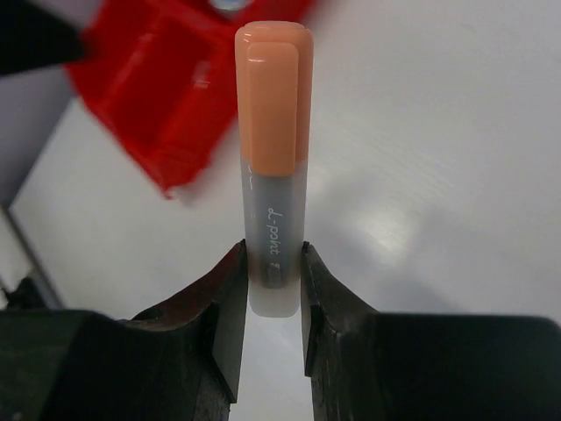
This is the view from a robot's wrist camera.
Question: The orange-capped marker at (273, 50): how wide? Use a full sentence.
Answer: To grasp the orange-capped marker at (273, 50), the gripper must open about 0.021 metres.

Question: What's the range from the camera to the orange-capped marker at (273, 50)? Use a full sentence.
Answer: Seen from the camera, the orange-capped marker at (273, 50) lies at a depth of 0.097 metres.

